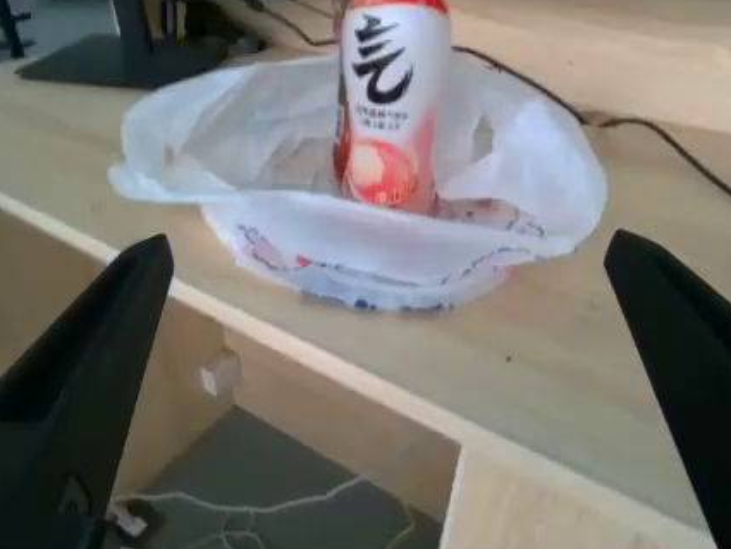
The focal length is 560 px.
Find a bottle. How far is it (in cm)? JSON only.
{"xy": [394, 35], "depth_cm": 30.7}
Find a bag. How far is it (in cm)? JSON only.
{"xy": [226, 135], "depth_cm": 46.7}
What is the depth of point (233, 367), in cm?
136.5
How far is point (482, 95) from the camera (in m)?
0.390
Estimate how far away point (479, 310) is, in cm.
35.5
